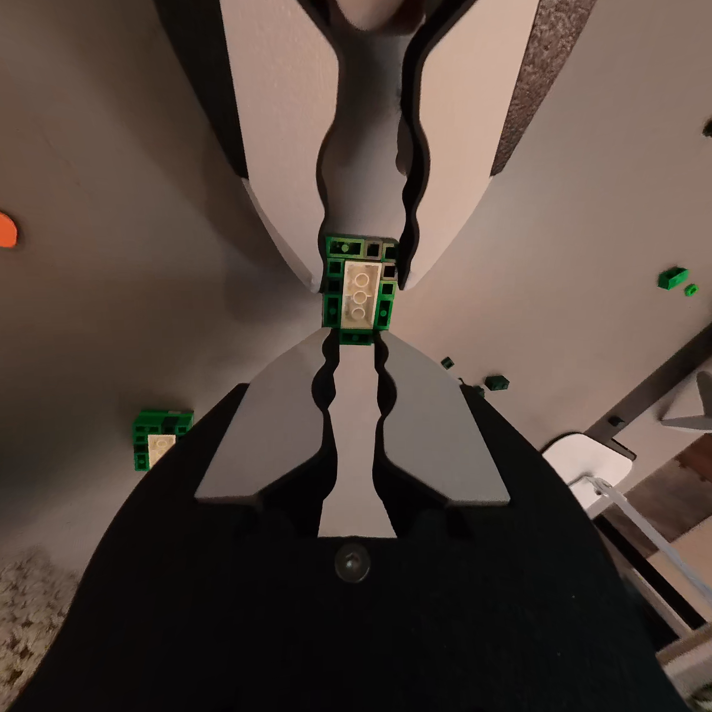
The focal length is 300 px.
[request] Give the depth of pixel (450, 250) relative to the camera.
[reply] ~7.7 in
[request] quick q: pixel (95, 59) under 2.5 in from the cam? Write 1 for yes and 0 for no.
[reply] 0
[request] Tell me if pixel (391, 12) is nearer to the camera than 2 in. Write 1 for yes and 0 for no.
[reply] 0
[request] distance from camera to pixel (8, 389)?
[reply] ~7.1 in
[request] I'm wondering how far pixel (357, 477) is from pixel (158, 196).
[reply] ~10.2 in
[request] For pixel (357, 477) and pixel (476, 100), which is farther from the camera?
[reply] pixel (357, 477)
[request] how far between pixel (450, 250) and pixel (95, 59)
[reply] ~7.6 in
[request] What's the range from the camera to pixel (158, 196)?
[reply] ~5.9 in
